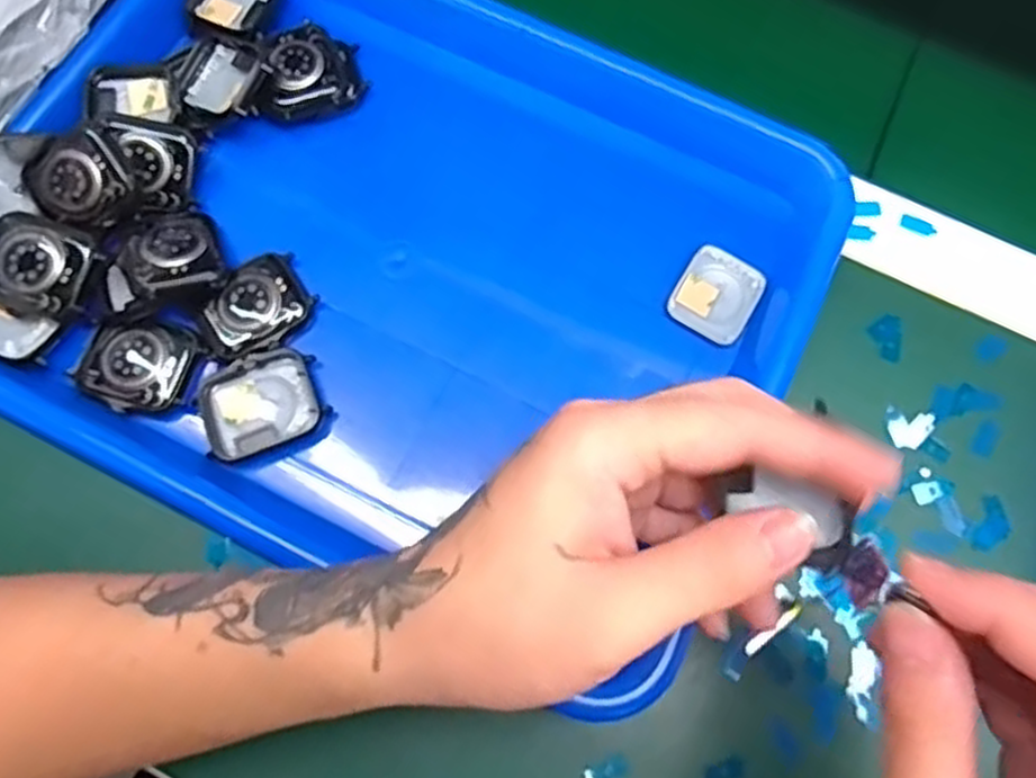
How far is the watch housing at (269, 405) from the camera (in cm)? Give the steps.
Opposite edges: (202, 421), (316, 384)
Actual size ~ 4.8 cm
Apparent size = sqrt((316 - 202)**2 + (421 - 384)**2) = 120 px
Focal length ~ 840 px
Depth = focal length * actual size / apparent size = 840 * 4.8 / 120 = 33.6 cm
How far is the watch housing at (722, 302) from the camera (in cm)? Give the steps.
Opposite edges: (737, 258), (694, 333)
Actual size ~ 3.7 cm
Apparent size = sqrt((737 - 694)**2 + (333 - 258)**2) = 86 px
Depth = focal length * actual size / apparent size = 840 * 3.7 / 86 = 36.1 cm
